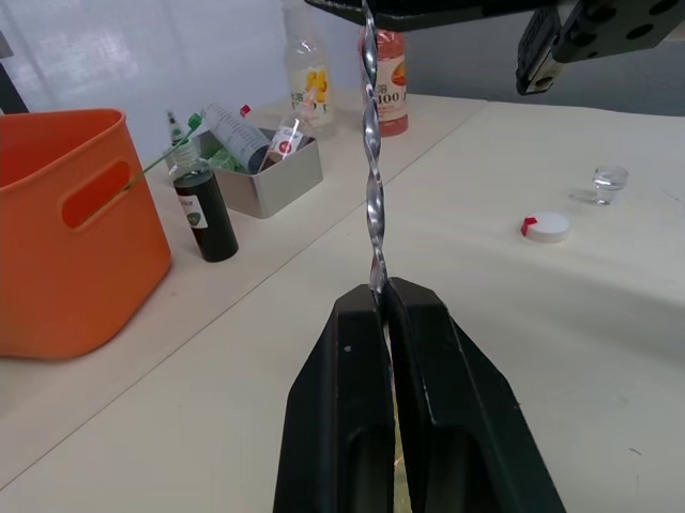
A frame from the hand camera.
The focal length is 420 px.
Give me the depth of the white cap at (x=546, y=224). 37.1 cm
The white cap at (x=546, y=224): how wide? 4.0 cm
